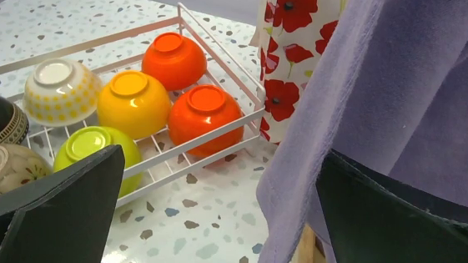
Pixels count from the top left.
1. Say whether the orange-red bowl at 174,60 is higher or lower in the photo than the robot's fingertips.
higher
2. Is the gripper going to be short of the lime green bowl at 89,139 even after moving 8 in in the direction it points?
nope
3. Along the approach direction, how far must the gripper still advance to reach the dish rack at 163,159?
around 4.9 in
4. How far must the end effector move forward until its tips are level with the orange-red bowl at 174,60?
around 12.1 in
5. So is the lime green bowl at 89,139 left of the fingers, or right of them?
left
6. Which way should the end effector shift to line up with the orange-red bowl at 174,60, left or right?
left
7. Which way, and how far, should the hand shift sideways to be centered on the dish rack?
left: 2.6 in
